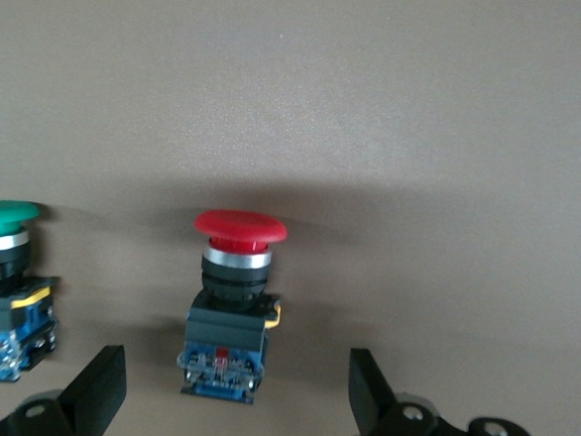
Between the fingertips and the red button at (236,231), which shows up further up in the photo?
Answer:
the red button at (236,231)
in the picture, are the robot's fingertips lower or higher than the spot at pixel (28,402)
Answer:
higher
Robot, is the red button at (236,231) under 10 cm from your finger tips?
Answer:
yes
